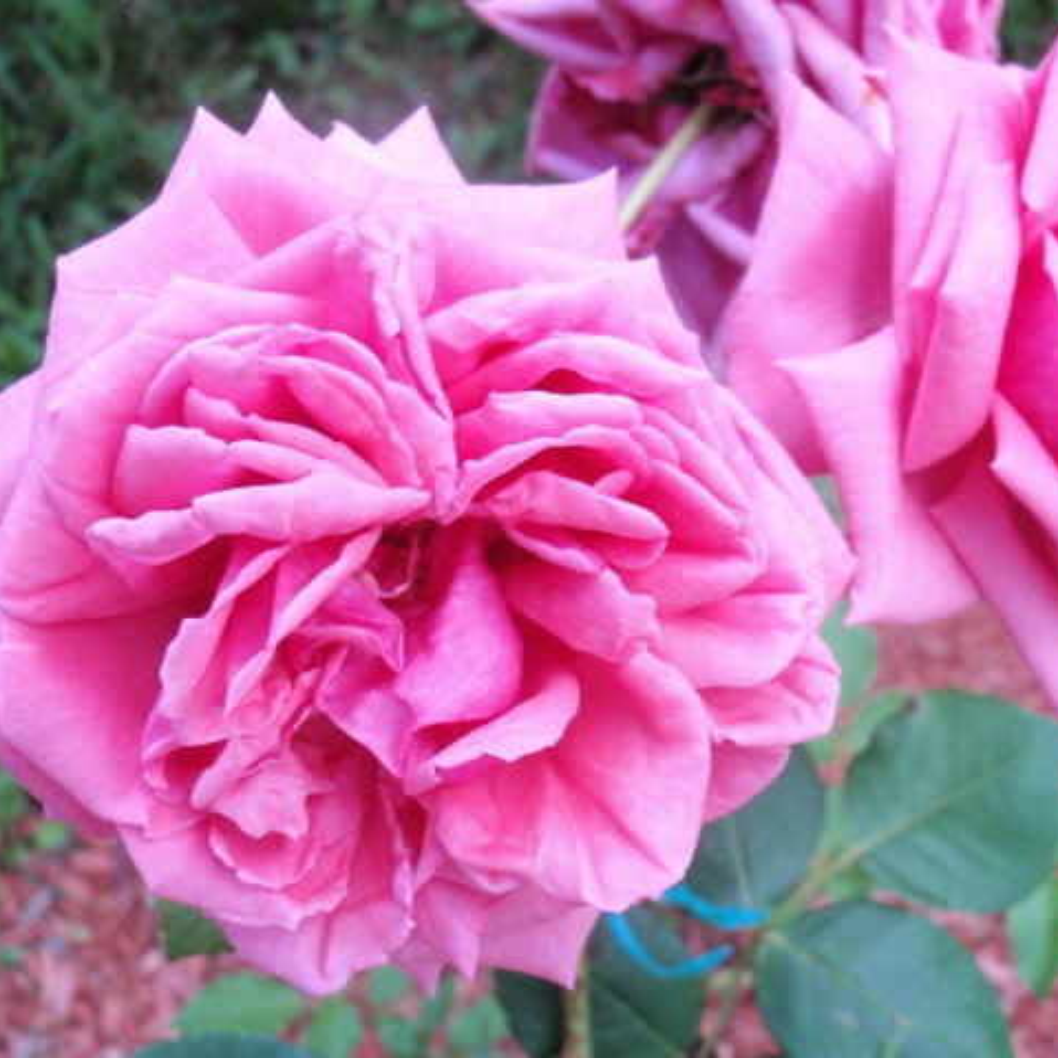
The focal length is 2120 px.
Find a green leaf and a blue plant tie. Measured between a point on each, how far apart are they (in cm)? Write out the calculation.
Green leaf: pixel (959, 800), depth ≈ 32.5 cm
Blue plant tie: pixel (696, 913), depth ≈ 30.7 cm
Gap in the image plane ≈ 4.3 cm
Depth gap = 32.5 − 30.7 = 1.8 cm
Straight-line distance = √(gap in the image plane² + depth gap²) = √(4.3² + 1.8²) = 4.7 cm
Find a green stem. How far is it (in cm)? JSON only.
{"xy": [665, 164], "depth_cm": 31.1}
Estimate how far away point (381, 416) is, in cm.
21.6
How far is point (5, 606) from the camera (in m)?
0.217
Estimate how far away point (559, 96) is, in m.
0.330
